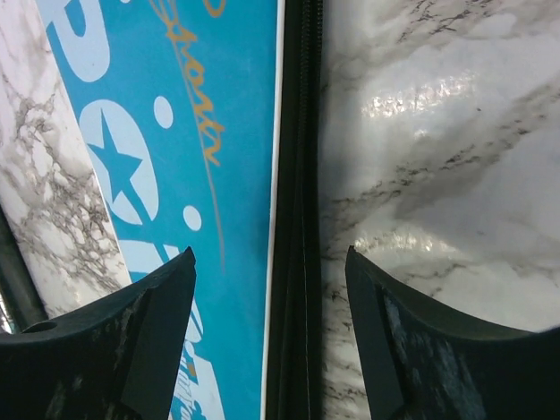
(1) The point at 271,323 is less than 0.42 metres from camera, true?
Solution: Yes
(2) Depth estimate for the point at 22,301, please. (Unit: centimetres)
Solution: About 59.0 centimetres
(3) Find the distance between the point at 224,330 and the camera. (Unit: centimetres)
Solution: About 23.0 centimetres
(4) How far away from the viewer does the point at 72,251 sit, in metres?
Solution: About 0.443 metres
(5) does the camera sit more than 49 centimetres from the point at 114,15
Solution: No
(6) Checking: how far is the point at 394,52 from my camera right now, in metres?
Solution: About 0.142 metres
